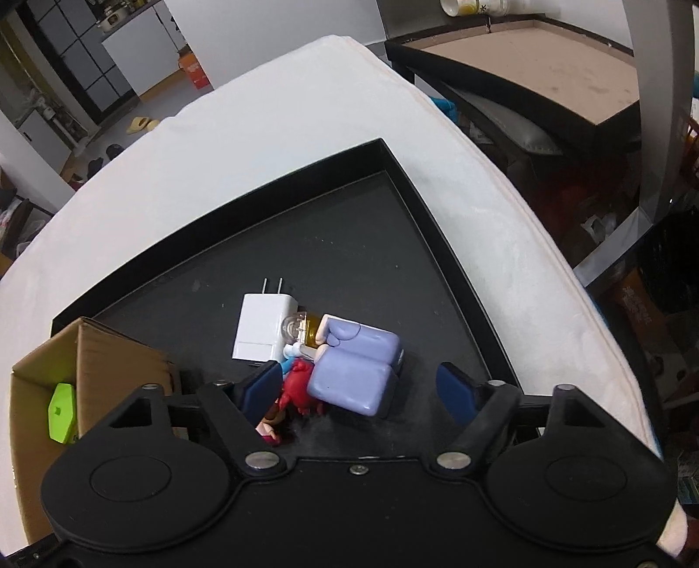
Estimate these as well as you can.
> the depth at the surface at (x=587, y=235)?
Roughly 42.6 centimetres
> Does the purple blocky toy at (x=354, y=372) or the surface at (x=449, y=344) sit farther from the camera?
The surface at (x=449, y=344)
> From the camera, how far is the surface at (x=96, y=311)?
Roughly 25.1 centimetres
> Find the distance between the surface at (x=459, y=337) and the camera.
Roughly 17.8 centimetres
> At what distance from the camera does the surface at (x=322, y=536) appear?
Roughly 3.9 centimetres
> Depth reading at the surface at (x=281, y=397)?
Roughly 15.9 centimetres
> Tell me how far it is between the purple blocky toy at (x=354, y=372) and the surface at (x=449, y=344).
Roughly 6.3 centimetres
